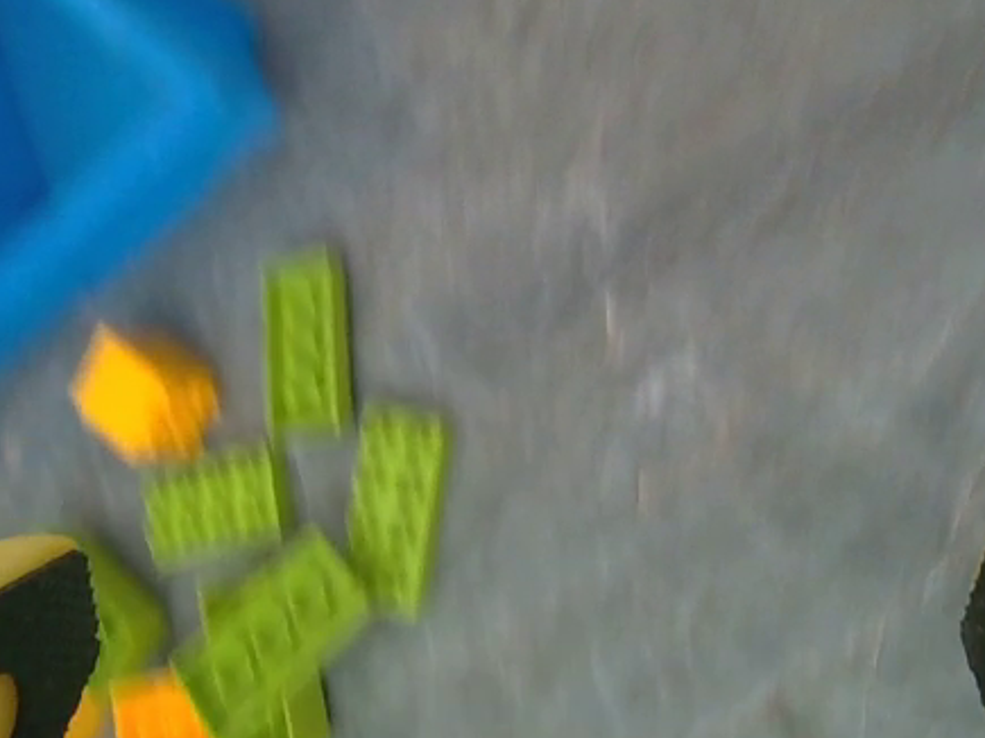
If you read the photo like a line of English text, does the studded green brick at (227, 501) come before or after the middle? before
To hold on to the orange lego at (141, 392) for as long as possible while panning, which way should the camera go, left or right? left
